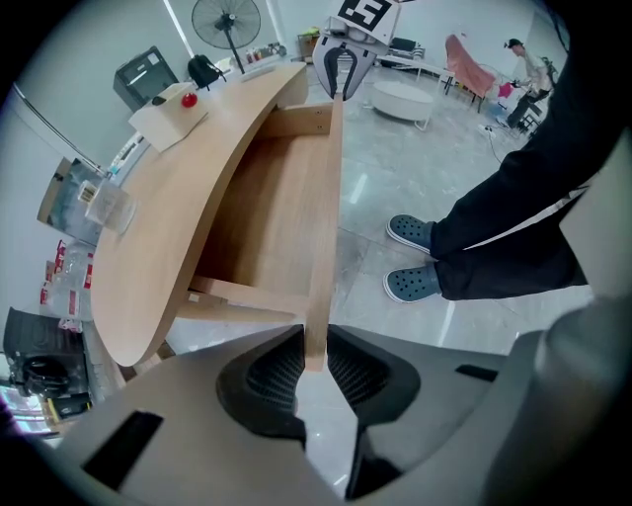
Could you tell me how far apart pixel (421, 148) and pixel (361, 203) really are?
Approx. 24.8 inches.

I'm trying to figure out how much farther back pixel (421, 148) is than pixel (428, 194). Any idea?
Approx. 3.9 inches.

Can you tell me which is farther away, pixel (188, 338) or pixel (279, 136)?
Pixel (188, 338).

